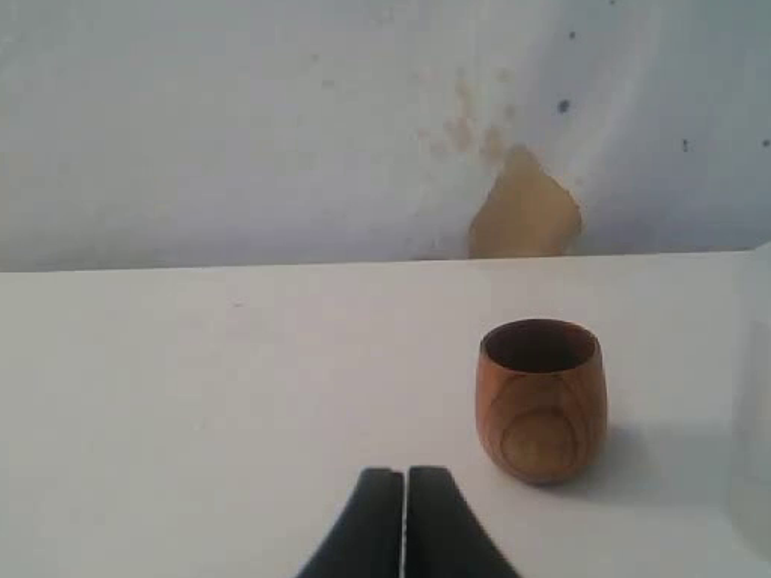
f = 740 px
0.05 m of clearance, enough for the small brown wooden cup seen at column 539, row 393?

No.

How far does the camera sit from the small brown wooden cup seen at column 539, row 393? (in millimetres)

394 mm.

